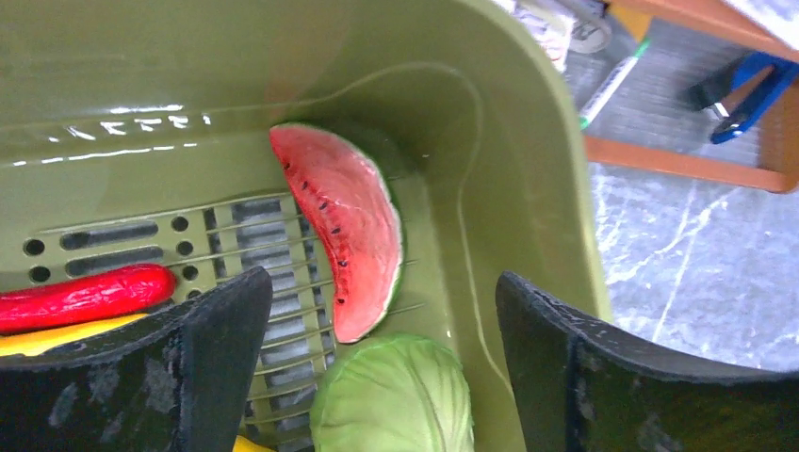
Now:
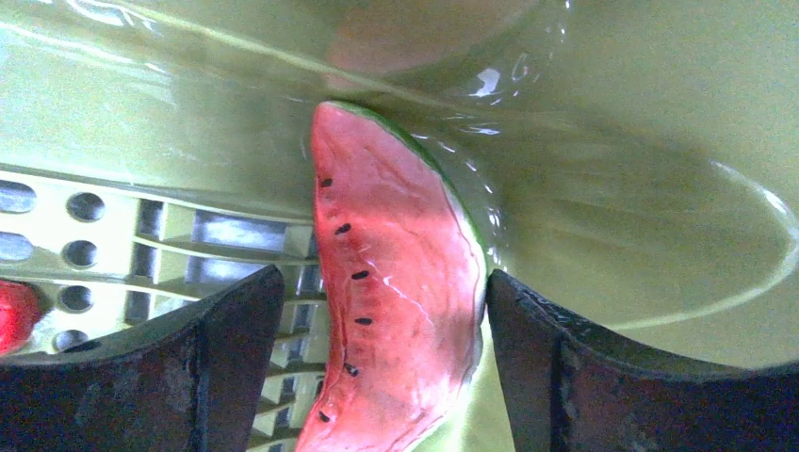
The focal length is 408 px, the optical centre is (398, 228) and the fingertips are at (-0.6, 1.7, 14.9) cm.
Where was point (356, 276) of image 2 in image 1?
[322, 207]
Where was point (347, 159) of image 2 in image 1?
[292, 149]
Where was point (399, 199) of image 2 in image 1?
[323, 156]
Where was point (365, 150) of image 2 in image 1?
[298, 140]
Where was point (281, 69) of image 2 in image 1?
[245, 119]
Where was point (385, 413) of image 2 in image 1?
[370, 279]
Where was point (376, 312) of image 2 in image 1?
[339, 222]
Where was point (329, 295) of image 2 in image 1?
[313, 225]
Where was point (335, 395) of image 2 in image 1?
[341, 283]
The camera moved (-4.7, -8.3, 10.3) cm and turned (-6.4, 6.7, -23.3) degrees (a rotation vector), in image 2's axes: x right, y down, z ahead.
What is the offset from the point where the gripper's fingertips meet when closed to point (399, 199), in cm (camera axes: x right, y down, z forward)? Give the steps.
In image 1: (323, 156)
Lens distortion: small
Without the rotation = (323, 156) rotated by (6.4, -6.7, 23.3) degrees = (317, 71)
Disparity in y = 71 - 199 = -128 px
Pixels from centre = 71 - 228 = -157 px
Depth = (focal length * move down - pixels from centre * move ahead) / disparity = (408 * (-8.3) - (-157) * 10.3) / (-128) = (-3386.4 - (-1617.1)) / (-128) = -1769.3 / (-128) = 13.8 cm
Right of the camera = (x - centre x) * depth / focal length = (399 - 398) * 13.8 / 408 = 0.0 cm
Down from the camera = (y - centre y) * depth / focal length = (199 - 228) * 13.8 / 408 = -1.0 cm
From the fingertips = (right, down, depth) - fingertips = (0.0, -1.0, 13.8) - (-0.6, 1.7, 14.9) = (0.6, -2.7, -1.1) cm
Would closing now pinch that exact spot? no
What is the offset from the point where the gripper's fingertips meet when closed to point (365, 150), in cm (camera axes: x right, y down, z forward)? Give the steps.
In image 1: (298, 140)
Lens distortion: small
Without the rotation = (298, 140) rotated by (6.4, -6.7, 23.3) degrees = (299, 43)
Disparity in y = 43 - 150 = -107 px
Pixels from centre = 43 - 228 = -185 px
Depth = (focal length * move down - pixels from centre * move ahead) / disparity = (408 * (-8.3) - (-185) * 10.3) / (-107) = (-3386.4 - (-1905.5)) / (-107) = -1480.9 / (-107) = 13.8 cm
Right of the camera = (x - centre x) * depth / focal length = (365 - 398) * 13.8 / 408 = -1.1 cm
Down from the camera = (y - centre y) * depth / focal length = (150 - 228) * 13.8 / 408 = -2.6 cm
From the fingertips = (right, down, depth) - fingertips = (-1.1, -2.6, 13.8) - (-0.6, 1.7, 14.9) = (-0.5, -4.3, -1.1) cm
Would closing now pinch that exact spot? no
